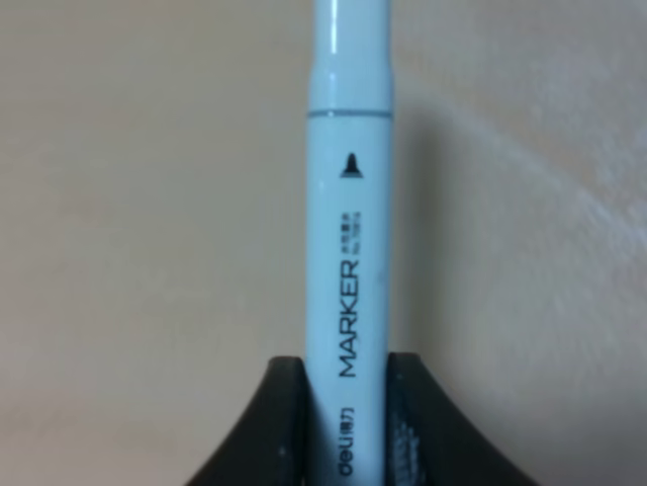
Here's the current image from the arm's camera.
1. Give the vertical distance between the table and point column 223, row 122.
approximately 0.0 cm
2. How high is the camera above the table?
approximately 17.8 cm
